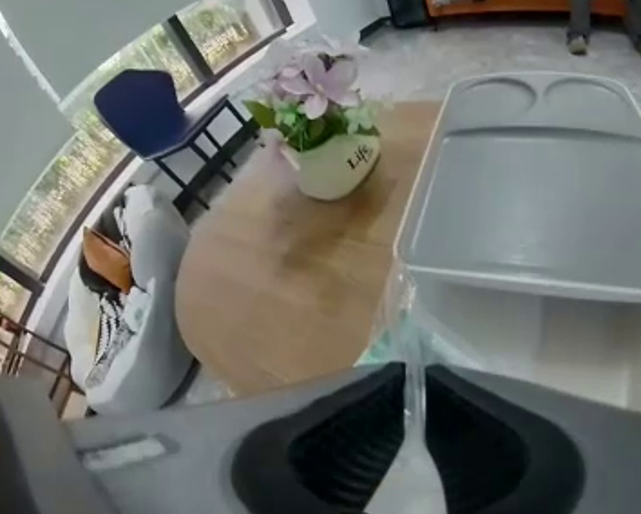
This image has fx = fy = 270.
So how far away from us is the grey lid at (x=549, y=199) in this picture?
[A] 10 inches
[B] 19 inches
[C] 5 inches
[C] 5 inches
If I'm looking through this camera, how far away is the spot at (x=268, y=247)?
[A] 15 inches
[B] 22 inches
[A] 15 inches
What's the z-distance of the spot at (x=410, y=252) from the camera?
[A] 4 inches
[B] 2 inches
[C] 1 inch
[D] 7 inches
[D] 7 inches
